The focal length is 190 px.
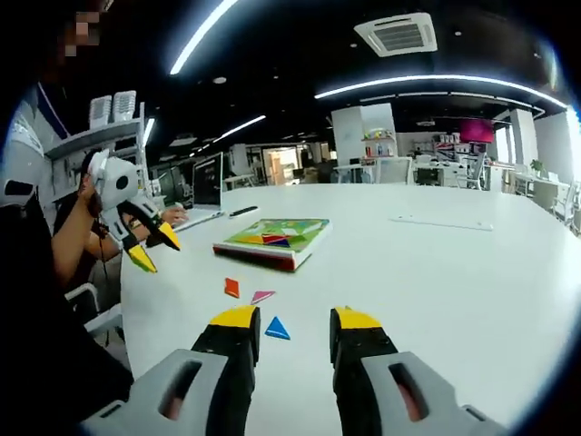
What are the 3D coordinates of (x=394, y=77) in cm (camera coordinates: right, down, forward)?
(196.8, -279.9, 260.5)

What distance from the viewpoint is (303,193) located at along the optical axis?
103.4 cm

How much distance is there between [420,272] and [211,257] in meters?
0.41

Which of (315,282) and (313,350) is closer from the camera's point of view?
(313,350)

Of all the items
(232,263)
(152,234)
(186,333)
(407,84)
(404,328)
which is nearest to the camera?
(404,328)

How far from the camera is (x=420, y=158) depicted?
2.75 m

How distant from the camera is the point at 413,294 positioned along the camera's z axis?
19.7cm

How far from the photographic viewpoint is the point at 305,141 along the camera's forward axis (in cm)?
514.6

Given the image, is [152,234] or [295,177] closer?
[152,234]

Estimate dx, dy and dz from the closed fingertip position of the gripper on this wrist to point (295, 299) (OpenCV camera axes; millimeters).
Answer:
(-10, 49, 109)

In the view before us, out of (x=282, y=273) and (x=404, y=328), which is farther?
(x=282, y=273)

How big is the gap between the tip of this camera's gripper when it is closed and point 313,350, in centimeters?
7.6

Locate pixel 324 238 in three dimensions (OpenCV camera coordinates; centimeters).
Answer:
(6.6, 4.0, 41.4)

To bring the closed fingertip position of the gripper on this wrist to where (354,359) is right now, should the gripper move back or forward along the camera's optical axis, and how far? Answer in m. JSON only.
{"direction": "back", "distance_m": 0.068}

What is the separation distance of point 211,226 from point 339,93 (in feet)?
14.90

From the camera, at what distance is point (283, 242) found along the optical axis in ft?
1.21

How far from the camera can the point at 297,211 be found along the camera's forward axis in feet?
2.20

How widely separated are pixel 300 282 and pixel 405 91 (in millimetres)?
5097

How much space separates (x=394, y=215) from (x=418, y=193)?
1.181 ft

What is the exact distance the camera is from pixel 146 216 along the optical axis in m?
0.26

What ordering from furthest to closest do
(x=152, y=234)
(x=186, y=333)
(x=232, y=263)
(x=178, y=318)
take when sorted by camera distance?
(x=232, y=263), (x=152, y=234), (x=178, y=318), (x=186, y=333)

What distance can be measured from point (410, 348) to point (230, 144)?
5883 millimetres

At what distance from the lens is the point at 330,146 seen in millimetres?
5223

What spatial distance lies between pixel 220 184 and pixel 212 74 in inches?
113.80

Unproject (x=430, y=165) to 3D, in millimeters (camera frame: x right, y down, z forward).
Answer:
(2202, -876, 2438)

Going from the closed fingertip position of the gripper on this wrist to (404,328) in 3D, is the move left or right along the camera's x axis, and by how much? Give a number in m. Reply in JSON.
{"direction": "right", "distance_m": 0.104}

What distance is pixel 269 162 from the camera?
5.18m
